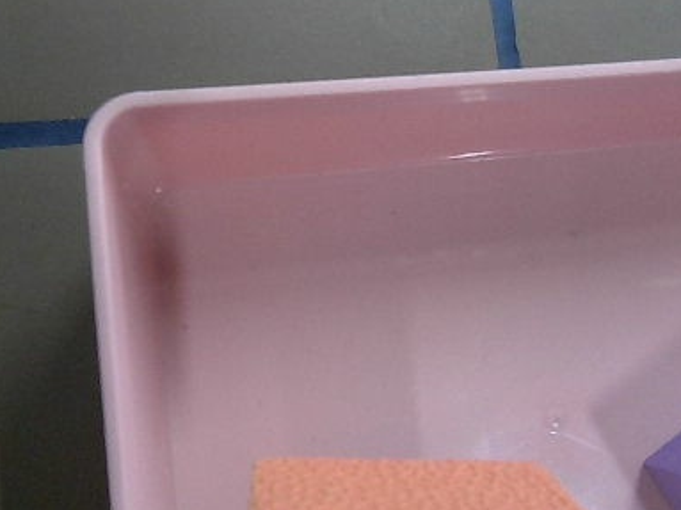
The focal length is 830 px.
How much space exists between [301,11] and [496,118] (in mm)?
104

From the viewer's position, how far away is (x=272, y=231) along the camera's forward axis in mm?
328

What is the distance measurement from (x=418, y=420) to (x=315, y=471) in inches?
8.48

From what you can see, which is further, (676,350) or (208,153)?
(676,350)

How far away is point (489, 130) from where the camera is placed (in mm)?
304

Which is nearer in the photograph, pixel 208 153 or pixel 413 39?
pixel 208 153

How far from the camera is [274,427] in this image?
32.3cm

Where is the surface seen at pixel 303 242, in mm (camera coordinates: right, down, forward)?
(-15, -5, 330)

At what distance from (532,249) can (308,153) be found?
4.33 inches

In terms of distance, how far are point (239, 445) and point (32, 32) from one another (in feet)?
0.583

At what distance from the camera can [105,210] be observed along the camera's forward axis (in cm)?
22.2

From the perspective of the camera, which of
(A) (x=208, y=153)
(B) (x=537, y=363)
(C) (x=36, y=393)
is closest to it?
(A) (x=208, y=153)

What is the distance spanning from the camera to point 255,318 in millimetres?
325

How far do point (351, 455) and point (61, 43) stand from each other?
196mm

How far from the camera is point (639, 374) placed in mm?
352

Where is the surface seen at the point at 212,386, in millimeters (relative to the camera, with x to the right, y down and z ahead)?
(-49, 50, 320)

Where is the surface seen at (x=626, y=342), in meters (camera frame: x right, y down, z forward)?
(0.122, 0.037, 0.352)

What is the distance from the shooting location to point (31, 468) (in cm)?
30.7

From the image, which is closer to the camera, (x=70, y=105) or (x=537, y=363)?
(x=70, y=105)

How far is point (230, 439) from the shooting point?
31.9 centimetres

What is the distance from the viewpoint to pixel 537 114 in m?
0.289

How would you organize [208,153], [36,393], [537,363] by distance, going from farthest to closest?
[537,363], [36,393], [208,153]

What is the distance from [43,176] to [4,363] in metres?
0.070
